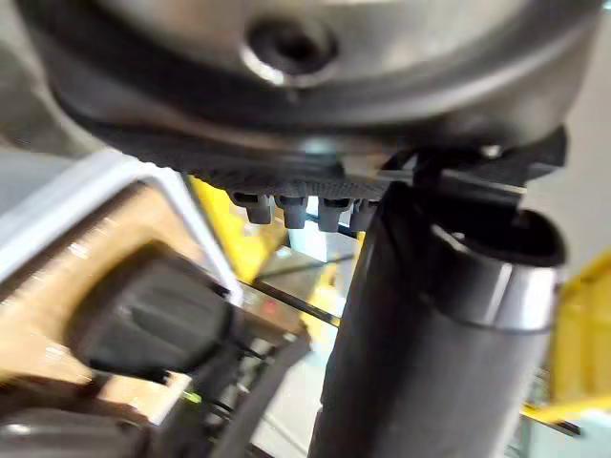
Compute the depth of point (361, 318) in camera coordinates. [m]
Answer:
Roughly 0.069 m from the viewpoint.
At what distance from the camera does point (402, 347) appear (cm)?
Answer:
That's 6.0 cm.
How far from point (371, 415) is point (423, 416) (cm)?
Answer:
Around 1.3 cm, point to point.
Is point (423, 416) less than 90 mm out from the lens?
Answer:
yes
